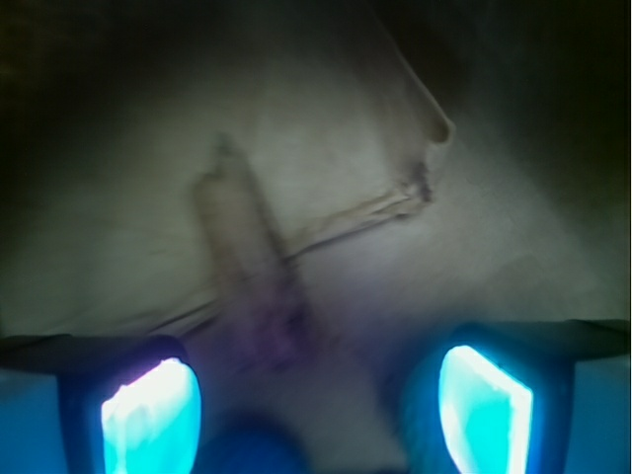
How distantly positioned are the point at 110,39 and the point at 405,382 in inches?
5.63

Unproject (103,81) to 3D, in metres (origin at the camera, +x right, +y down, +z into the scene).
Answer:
(-0.064, -0.052, 0.100)

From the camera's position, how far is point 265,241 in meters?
0.097

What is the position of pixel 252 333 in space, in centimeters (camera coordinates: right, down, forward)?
(-1.4, 2.7, 9.7)

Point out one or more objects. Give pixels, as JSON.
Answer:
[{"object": "crumpled paper floor", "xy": [494, 247]}]

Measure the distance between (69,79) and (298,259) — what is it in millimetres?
96

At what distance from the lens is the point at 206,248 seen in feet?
0.322

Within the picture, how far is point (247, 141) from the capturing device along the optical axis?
0.097 meters

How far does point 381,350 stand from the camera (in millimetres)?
95

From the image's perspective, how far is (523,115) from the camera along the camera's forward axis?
9.1cm

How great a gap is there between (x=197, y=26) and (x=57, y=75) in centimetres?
5.1

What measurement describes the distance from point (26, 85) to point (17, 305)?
7.6 centimetres

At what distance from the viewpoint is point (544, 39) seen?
91 mm

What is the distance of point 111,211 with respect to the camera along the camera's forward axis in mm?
100

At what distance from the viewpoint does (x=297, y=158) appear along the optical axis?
3.80 inches
